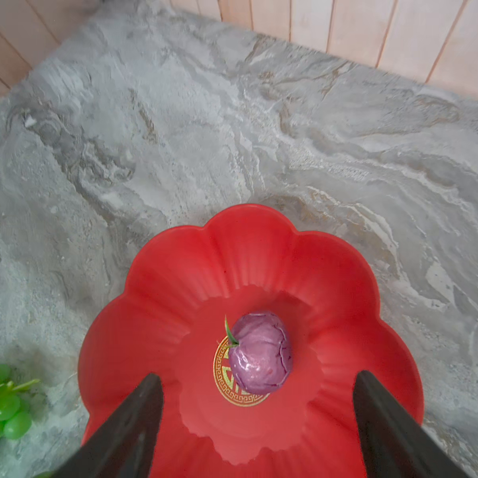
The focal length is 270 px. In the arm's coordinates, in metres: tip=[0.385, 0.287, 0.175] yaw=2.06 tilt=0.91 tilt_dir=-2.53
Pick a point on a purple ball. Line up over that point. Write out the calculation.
Purple ball: pixel (258, 352)
Spot straight below the gripper: (276, 376)
Offset right in the image ≈ -0.012 m
Offset up in the image ≈ 0.016 m
Image right, in the arm's axes = (cos(yaw), sin(yaw)) = (cos(2.06), sin(2.06)) = (-0.470, 0.883)
Image up, in the arm's axes = (-sin(yaw), cos(yaw)) = (-0.883, -0.470)
Move = offset right × image right + offset up × image up = -0.012 × (-0.470, 0.883) + 0.016 × (-0.883, -0.470) = (-0.008, -0.018) m
New position = tip + move = (0.385, 0.287) + (-0.008, -0.018) = (0.377, 0.269) m
Length of the move = √((-0.008)² + (-0.018)²) = 0.01970 m
Lined up before moving (within 0.02 m)? 0.01970 < 0.02, so yes
